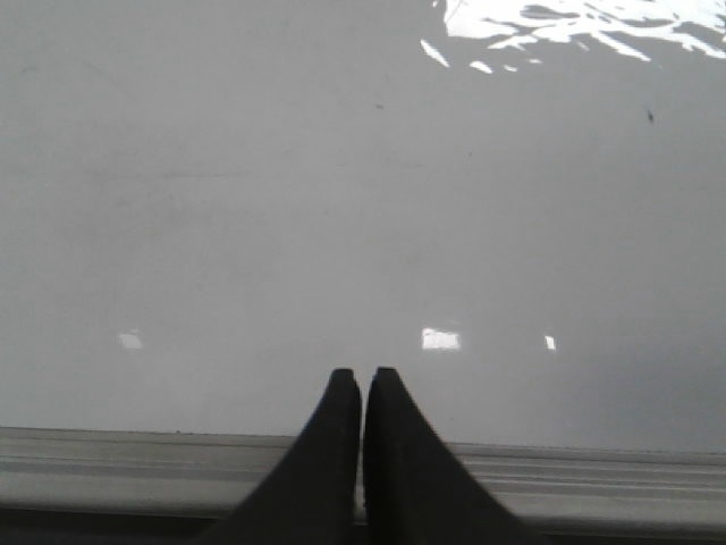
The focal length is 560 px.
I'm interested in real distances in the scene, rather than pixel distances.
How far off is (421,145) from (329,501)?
0.122 m

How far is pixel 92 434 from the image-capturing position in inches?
6.15

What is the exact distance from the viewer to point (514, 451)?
0.500 feet

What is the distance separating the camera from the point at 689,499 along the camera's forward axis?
0.139 metres

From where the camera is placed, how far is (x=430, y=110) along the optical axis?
173 millimetres

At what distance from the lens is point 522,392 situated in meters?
0.159

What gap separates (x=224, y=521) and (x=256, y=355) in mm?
98

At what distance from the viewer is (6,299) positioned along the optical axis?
0.556 feet

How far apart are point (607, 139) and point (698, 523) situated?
0.347ft

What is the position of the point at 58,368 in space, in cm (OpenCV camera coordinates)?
(-8.9, 3.5, 16.4)

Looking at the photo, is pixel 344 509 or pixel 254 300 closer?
pixel 344 509

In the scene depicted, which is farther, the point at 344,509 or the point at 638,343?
the point at 638,343

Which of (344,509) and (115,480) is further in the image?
(115,480)

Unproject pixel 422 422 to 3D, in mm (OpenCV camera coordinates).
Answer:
(9, 28, 90)

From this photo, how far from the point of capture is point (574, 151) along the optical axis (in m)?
0.170

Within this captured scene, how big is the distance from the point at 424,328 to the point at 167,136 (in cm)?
9.7

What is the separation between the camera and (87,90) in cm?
17.3

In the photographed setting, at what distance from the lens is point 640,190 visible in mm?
167

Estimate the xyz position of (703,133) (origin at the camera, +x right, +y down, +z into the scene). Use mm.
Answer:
(102, -35, 169)
